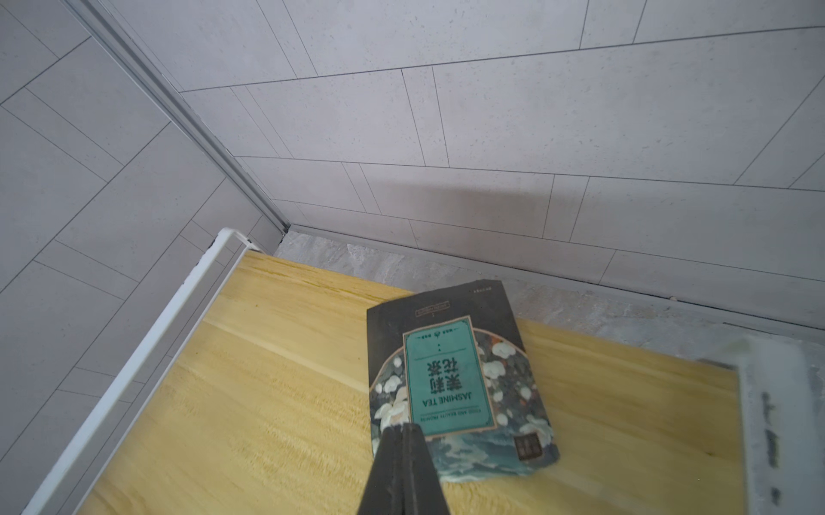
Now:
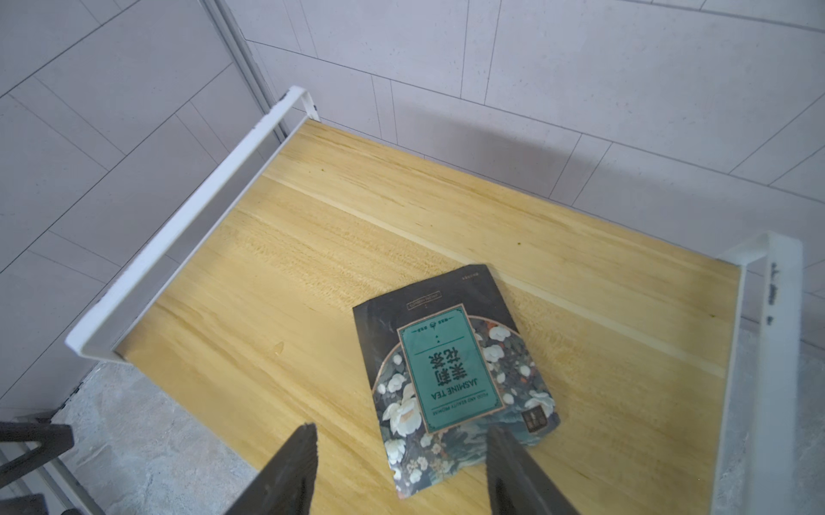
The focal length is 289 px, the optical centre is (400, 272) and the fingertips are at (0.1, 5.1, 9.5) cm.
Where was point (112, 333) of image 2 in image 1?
out of view
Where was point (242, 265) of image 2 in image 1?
[173, 432]
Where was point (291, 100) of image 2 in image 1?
[220, 245]
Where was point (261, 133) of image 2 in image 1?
[189, 287]
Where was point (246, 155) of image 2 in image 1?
[174, 315]
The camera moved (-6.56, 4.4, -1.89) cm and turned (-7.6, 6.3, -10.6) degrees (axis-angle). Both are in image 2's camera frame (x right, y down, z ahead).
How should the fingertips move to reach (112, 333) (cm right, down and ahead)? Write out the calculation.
Same point in image 1: out of view, so can't triangulate
Estimated depth ≈ 17.0 cm
Right of the camera ≈ -16.9 cm
Down from the camera ≈ 3.3 cm
Offset = (right, down, depth) - fingertips = (-16.9, 3.3, 17.0) - (0.1, 5.1, 9.5) = (-17.0, -1.8, 7.5) cm
Between the fingers? no
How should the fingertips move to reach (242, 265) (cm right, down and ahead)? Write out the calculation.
Same point in image 1: (173, 432)
Lens distortion: small
Corrected for the turn = (173, 432) rotated by (7.6, -6.3, 10.6) degrees = (107, 350)
Shift in x = 107 - 242 = -135 px
Pixels from centre = 107 - 400 = -293 px
Depth = (focal length · move right - pixels from centre · move ahead) / shift = (289 · (-6.56) - (-293) · (-1.89)) / (-135) = (-1895.84 - 553.77) / (-135) = -2449.61 / (-135) = 18.1 cm
Right of the camera = (x - centre x) · depth / focal length = (242 - 400) · 18.1 / 289 = -9.9 cm
Down from the camera = (y - centre y) · depth / focal length = (265 - 272) · 18.1 / 289 = -0.4 cm
Offset = (right, down, depth) - fingertips = (-9.9, -0.4, 18.1) - (0.1, 5.1, 9.5) = (-10.0, -5.5, 8.6) cm
Between the fingers? no
